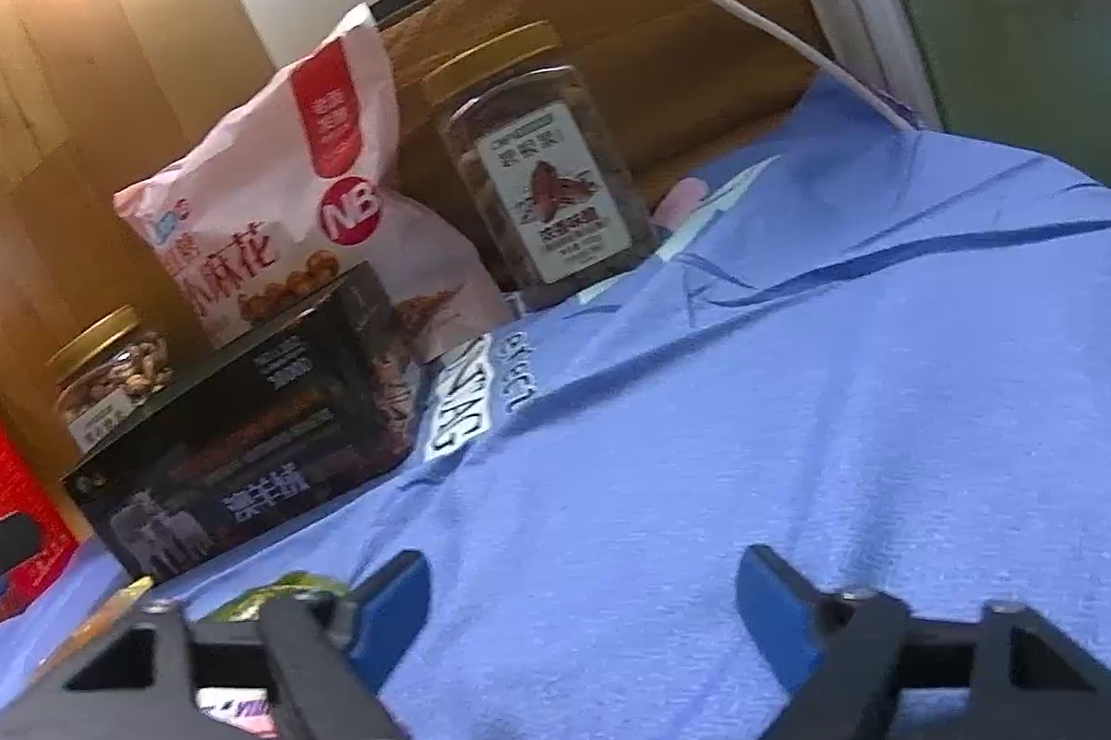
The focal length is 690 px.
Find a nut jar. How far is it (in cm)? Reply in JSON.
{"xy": [535, 154], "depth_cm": 38.1}
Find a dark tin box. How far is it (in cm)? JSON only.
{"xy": [299, 412], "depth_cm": 30.6}
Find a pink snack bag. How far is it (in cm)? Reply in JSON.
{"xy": [278, 200], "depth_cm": 40.2}
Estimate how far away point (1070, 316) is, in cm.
17.3
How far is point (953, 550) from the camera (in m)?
0.134
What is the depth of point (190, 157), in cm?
40.7
